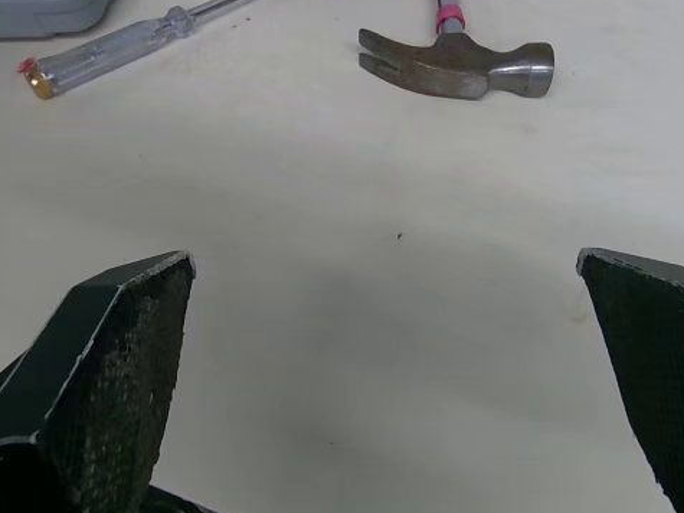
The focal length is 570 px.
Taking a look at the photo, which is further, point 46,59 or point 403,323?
point 46,59

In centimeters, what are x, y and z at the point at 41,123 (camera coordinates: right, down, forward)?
(-11.3, -5.0, 20.8)

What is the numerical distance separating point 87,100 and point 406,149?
0.12 metres

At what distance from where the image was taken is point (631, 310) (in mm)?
87

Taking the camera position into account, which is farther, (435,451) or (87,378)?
(435,451)

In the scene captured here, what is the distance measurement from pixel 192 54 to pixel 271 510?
0.578 ft

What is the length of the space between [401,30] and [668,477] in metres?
0.20

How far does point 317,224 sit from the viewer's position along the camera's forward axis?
0.18m

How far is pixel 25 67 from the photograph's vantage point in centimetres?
22.3

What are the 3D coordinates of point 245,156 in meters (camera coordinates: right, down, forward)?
(-0.034, -0.035, 0.198)

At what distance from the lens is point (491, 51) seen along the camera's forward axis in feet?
0.69

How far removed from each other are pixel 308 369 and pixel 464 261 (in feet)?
0.19

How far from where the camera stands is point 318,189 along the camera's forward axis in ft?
0.62

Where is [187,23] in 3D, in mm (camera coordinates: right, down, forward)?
(-65, -99, 235)

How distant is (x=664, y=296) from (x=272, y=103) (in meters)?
0.16

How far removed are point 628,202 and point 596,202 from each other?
0.033 ft

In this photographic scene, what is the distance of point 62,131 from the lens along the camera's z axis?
206 mm

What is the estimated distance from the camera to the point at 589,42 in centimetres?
22.4

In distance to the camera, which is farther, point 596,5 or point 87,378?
point 596,5

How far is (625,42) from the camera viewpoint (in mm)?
224

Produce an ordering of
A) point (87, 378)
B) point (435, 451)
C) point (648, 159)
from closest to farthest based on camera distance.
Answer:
point (87, 378) → point (435, 451) → point (648, 159)

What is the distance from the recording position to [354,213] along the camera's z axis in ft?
0.60

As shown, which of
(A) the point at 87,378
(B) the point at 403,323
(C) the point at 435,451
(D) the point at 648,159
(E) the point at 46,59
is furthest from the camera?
(E) the point at 46,59
